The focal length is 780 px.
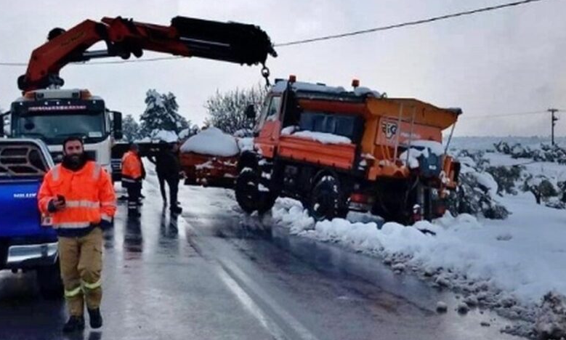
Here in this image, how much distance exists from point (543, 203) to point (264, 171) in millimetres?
15632

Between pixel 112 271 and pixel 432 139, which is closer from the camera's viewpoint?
pixel 112 271

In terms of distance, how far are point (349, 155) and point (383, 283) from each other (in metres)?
6.68

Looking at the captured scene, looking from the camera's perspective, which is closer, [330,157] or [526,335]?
[526,335]

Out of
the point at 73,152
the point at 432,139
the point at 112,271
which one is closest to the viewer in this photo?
the point at 73,152

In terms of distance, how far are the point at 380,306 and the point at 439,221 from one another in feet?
30.2

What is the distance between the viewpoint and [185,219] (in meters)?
17.8

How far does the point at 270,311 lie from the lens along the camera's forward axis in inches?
315

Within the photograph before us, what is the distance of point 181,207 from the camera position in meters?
20.0

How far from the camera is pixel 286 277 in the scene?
33.3ft

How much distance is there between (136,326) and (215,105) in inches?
2651

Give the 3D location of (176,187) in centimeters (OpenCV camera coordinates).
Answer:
(-261, 42, 1901)

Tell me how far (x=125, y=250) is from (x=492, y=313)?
610cm

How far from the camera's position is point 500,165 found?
135ft

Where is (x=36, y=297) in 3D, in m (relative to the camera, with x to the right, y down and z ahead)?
(-2.75, 1.42, 8.64)

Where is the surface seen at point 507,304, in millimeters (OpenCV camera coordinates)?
(2481, 1482, 8781)

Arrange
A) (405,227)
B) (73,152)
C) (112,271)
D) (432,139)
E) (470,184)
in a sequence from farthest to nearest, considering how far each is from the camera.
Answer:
(470,184), (432,139), (405,227), (112,271), (73,152)

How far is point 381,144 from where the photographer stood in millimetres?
16703

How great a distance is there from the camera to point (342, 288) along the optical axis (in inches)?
379

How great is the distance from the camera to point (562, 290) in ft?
28.3

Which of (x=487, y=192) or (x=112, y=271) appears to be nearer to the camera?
(x=112, y=271)

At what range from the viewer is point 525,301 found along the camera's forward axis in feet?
28.6

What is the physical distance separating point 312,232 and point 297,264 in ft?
14.1
